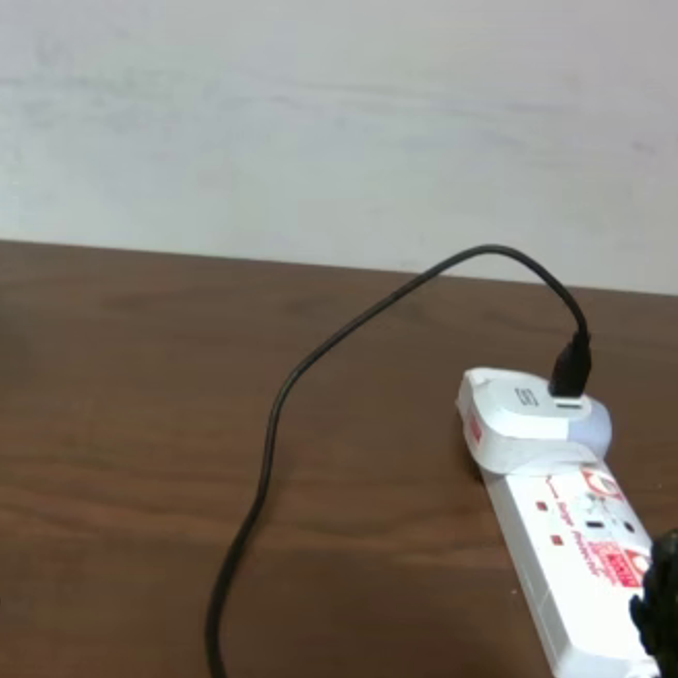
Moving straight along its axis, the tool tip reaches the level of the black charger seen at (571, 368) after 25.0 centimeters.
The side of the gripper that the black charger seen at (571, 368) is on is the right.
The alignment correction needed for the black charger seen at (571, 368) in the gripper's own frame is 14.6 centimeters right and 7.5 centimeters down.
